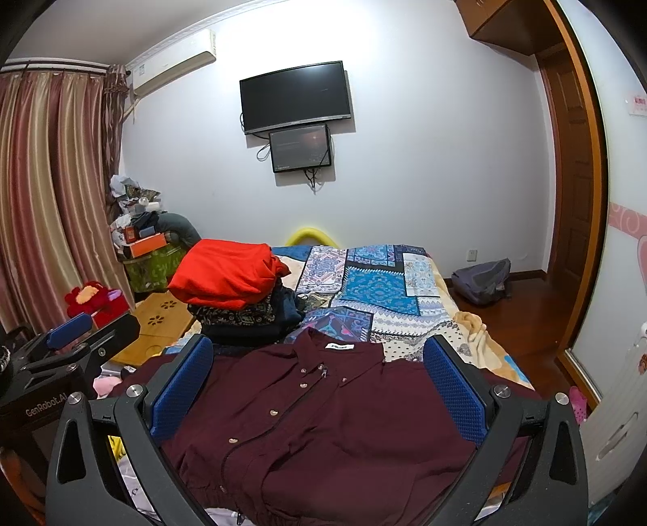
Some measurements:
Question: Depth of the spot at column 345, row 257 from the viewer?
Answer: 965 mm

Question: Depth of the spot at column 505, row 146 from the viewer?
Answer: 1297 mm

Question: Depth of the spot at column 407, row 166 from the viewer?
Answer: 1500 mm

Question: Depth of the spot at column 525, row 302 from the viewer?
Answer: 1329 mm

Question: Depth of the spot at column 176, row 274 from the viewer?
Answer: 491 mm

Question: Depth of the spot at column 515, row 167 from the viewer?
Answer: 1337 mm

